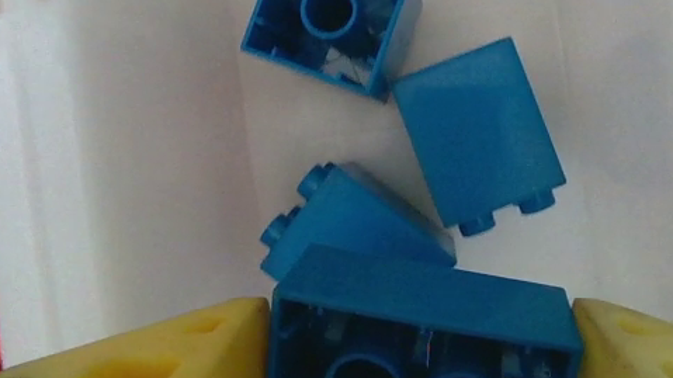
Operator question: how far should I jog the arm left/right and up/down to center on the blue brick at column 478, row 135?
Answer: 1.4 cm right, 1.2 cm up
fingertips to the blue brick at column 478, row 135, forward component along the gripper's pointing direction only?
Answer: 4.7 cm
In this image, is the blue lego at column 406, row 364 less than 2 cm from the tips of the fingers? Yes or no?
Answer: Yes
